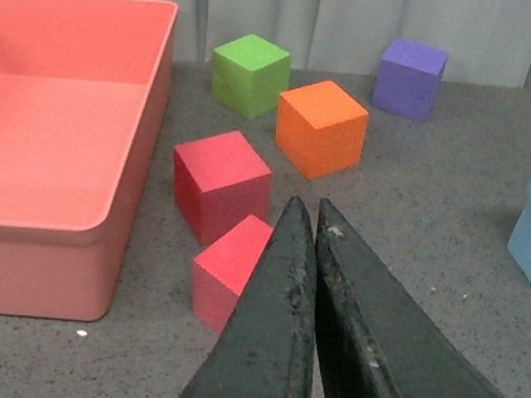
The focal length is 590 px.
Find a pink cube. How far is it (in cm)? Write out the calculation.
Position in the image: (223, 269)
Endpoints: (198, 316), (248, 215)
Size in the image = √((248 - 198)² + (316 - 215)²) = 113 px
Real size ≈ 7.8 cm
Depth = focal length × real size / size in the image = 590 × 7.8 / 113 = 40.7 cm
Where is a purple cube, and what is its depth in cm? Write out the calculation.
Position in the image: (413, 65)
Endpoints: (397, 114), (419, 43)
Size in the image = √((419 - 397)² + (114 - 43)²) = 74 px
Real size ≈ 8.1 cm
Depth = focal length × real size / size in the image = 590 × 8.1 / 74 = 64.6 cm
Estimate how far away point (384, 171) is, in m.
0.564
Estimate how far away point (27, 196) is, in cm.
50.5
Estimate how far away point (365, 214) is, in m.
0.513
